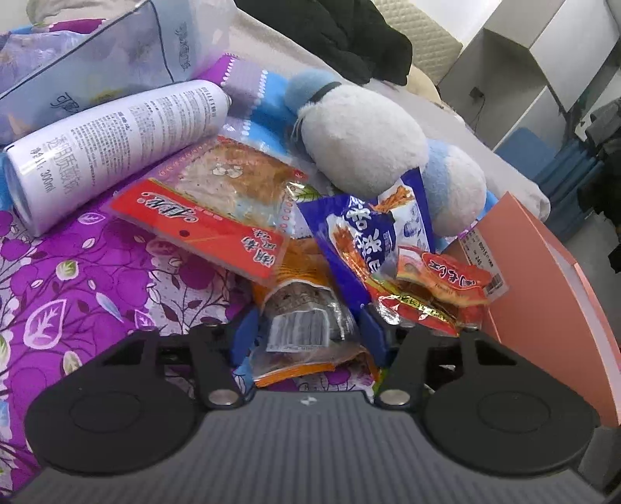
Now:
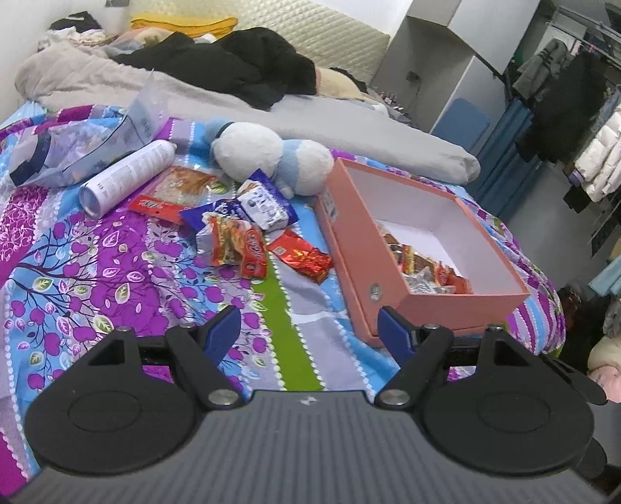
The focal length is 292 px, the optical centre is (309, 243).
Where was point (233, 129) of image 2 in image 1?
[349, 92]
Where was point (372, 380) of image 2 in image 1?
out of view
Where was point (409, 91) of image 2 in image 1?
[471, 108]
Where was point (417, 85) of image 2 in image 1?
[480, 104]
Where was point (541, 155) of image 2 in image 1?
[597, 207]
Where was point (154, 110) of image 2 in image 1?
[207, 17]
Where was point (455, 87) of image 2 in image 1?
[521, 114]
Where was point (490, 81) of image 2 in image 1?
[555, 117]
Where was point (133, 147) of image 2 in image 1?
[148, 80]
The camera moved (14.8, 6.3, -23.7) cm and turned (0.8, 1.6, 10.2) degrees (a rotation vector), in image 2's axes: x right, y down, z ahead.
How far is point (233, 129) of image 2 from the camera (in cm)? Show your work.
Same point in image 1: (349, 92)
Lens distortion: too large to triangulate
Depth ≈ 50.0 cm
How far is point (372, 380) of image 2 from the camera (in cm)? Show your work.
Same point in image 1: out of view, so can't triangulate
Depth ≈ 32.9 cm
